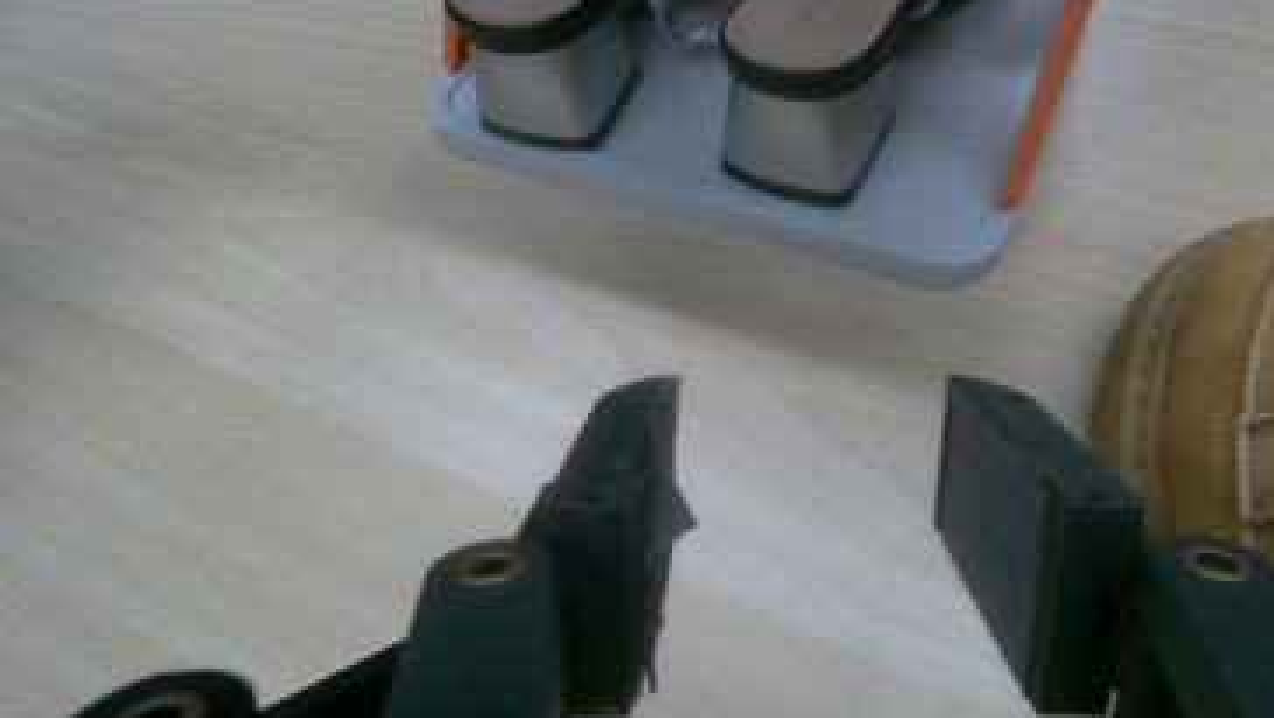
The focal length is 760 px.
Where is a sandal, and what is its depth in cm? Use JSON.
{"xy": [533, 12], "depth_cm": 24.9}
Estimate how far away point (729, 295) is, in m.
0.263
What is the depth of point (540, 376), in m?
0.254
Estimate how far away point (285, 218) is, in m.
0.302
